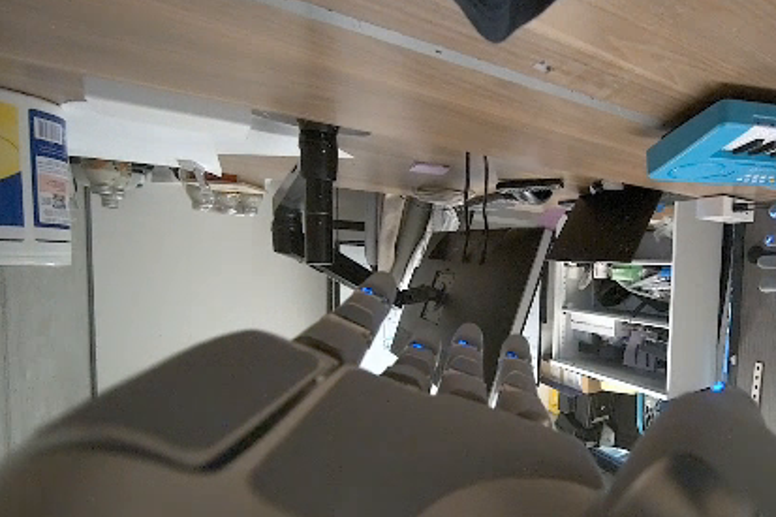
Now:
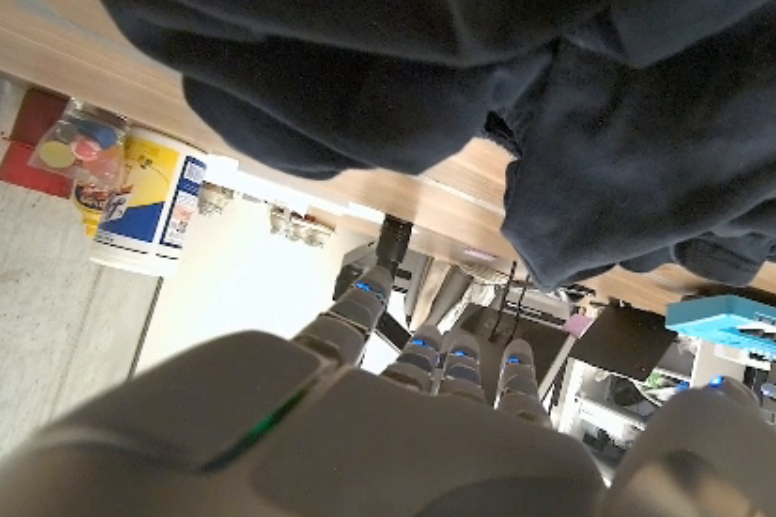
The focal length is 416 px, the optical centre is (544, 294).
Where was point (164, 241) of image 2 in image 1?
[41, 222]
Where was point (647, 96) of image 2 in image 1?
out of view
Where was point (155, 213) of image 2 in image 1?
[14, 189]
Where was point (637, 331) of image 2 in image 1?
[614, 214]
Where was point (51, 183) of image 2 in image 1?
out of view
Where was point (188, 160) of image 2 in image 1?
[34, 115]
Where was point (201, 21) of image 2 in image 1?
out of view
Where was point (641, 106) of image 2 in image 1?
out of view
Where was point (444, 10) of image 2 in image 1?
out of view
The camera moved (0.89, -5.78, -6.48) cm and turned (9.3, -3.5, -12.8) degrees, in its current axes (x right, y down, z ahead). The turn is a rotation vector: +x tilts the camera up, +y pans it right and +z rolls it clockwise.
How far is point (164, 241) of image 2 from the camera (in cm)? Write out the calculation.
In image 1: (41, 222)
Lens distortion: small
Without the rotation = (41, 222) rotated by (-9.3, 3.5, 12.8) degrees = (132, 196)
Shift in y = 196 - 241 = -45 px
Pixels from centre = 196 - 294 = -98 px
Depth = (focal length × move down - pixels from centre × move ahead) / shift = (416 × (-5.78) - (-98) × (-6.48)) / (-45) = (-2404.48 - 635.04) / (-45) = -3039.52 / (-45) = 67.5 cm
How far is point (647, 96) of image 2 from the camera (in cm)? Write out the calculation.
In image 1: out of view, so can't triangulate
Estimated depth ≈ 13.1 cm
